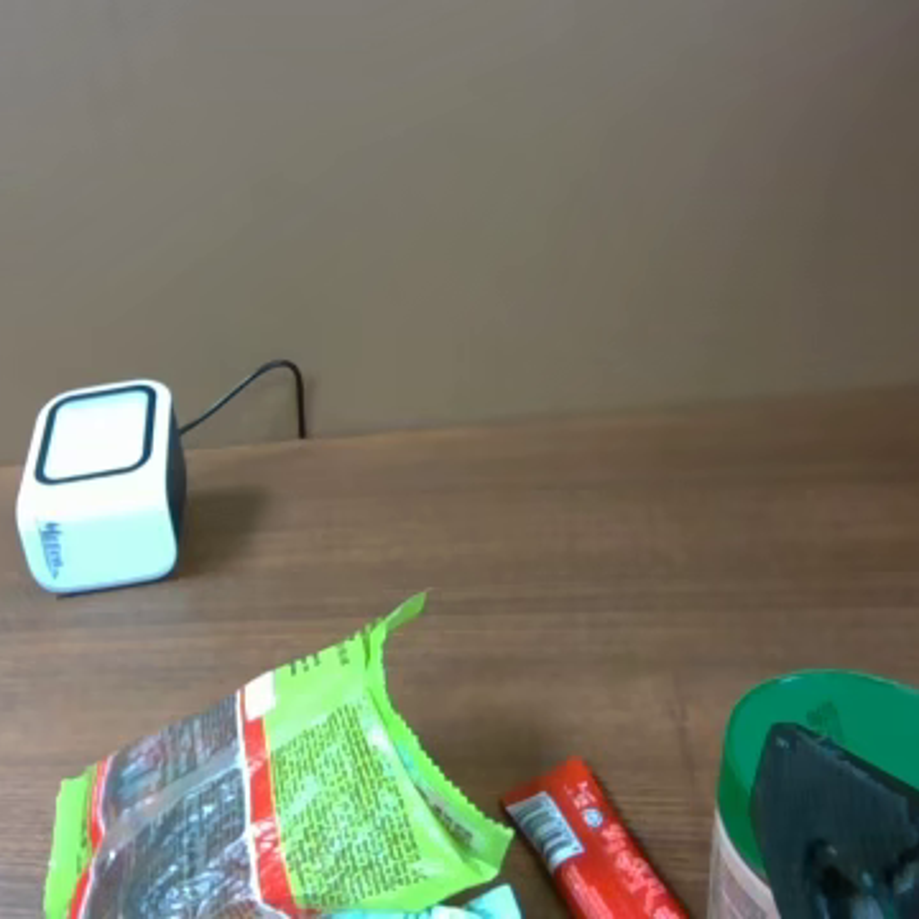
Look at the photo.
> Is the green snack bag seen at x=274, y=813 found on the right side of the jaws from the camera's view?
No
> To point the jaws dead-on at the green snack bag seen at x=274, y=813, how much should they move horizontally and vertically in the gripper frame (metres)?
0.025 left, then 0.132 down
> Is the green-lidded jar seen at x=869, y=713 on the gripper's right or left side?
right
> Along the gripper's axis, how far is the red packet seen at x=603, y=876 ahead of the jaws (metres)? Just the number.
0.113
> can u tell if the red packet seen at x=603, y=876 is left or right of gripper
right
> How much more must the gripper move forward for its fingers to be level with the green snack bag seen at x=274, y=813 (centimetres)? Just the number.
11.2
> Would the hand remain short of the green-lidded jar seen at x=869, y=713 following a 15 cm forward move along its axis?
No
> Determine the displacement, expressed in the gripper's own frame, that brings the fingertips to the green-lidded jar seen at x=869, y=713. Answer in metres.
0.134 right, then 0.079 down, then 0.097 forward
